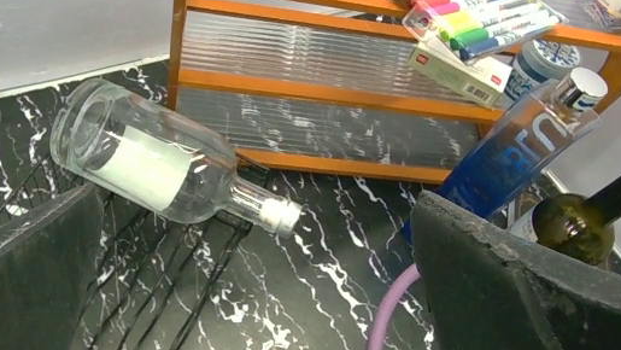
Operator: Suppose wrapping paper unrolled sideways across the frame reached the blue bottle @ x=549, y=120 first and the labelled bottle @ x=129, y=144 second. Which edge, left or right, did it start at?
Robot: right
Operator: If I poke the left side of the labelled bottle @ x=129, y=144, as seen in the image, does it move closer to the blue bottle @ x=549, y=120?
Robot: yes
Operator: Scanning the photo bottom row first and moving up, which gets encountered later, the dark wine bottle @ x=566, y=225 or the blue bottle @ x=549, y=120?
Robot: the blue bottle
